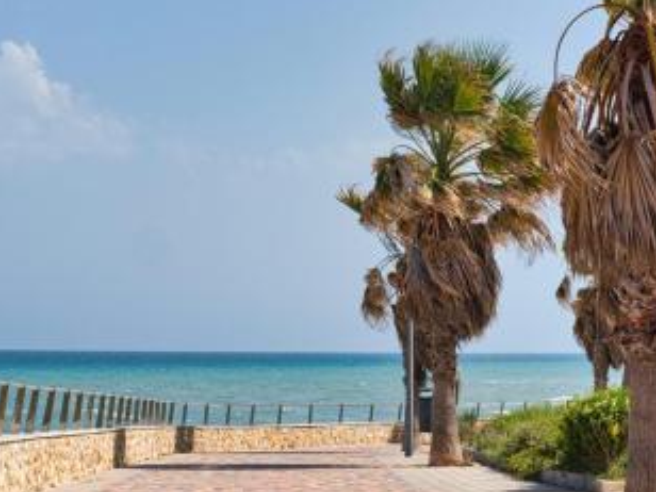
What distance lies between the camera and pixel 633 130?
1159 centimetres

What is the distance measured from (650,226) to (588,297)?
30.5 meters

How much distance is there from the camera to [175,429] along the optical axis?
3375 centimetres

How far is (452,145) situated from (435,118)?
768 millimetres

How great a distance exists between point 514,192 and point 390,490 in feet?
25.1

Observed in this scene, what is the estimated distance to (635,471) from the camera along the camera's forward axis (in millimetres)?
11784

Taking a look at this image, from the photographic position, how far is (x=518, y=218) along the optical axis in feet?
81.6

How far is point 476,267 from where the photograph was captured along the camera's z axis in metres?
25.1

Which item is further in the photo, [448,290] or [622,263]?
[448,290]

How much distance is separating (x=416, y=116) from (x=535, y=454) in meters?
6.84

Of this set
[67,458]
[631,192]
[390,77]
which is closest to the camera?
[631,192]

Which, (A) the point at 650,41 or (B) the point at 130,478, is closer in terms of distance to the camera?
(A) the point at 650,41

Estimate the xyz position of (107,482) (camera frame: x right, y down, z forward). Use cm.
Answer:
(-333, 359, 1990)

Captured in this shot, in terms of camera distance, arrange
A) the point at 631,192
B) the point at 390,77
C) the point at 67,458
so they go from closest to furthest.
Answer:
the point at 631,192
the point at 67,458
the point at 390,77

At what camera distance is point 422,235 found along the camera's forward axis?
2532 centimetres

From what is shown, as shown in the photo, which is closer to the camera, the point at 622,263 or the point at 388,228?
the point at 622,263

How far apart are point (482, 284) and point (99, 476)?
327 inches

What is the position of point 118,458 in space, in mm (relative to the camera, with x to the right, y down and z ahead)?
(-3956, 4028, 24810)

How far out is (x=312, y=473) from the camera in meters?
23.3

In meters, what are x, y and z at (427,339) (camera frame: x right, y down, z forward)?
(2.08, 1.97, 27.14)

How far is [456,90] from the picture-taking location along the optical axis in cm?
2412

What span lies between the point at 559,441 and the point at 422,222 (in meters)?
6.38

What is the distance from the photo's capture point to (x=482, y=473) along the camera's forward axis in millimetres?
22972
